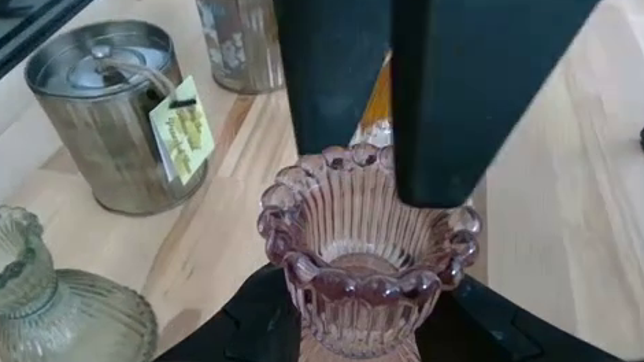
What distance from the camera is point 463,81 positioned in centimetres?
6.4

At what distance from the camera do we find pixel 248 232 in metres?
0.270

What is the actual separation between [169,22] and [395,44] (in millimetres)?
438

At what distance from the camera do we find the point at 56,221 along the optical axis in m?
0.279

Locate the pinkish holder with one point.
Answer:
(369, 269)

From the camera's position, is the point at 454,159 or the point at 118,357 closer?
the point at 454,159

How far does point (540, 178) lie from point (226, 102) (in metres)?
0.240

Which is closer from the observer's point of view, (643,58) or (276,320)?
(276,320)

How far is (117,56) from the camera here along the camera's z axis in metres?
0.242

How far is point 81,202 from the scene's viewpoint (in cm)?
29.0

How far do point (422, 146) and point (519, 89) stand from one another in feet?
0.053

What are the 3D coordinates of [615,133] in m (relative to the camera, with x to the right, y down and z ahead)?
(0.214, -0.034, 0.323)

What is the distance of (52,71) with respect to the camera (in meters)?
0.236

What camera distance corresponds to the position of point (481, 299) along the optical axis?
77 mm

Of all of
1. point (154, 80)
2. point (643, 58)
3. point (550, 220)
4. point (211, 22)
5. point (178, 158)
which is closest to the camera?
point (154, 80)

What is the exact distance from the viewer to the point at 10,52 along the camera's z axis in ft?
1.360

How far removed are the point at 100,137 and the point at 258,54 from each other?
0.147 metres

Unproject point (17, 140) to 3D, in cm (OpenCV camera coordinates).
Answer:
(-23.4, -3.1, 33.4)
